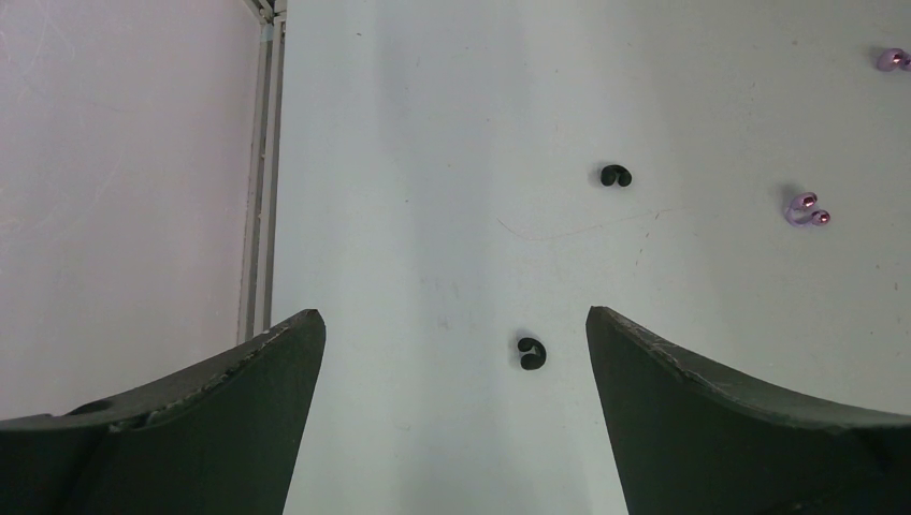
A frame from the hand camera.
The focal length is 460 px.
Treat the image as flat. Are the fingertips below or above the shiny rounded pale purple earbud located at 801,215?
below
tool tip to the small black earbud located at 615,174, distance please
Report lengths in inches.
12.3
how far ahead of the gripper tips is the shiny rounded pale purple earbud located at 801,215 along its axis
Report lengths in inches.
7.3
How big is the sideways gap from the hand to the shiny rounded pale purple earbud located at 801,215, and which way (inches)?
right 11.1
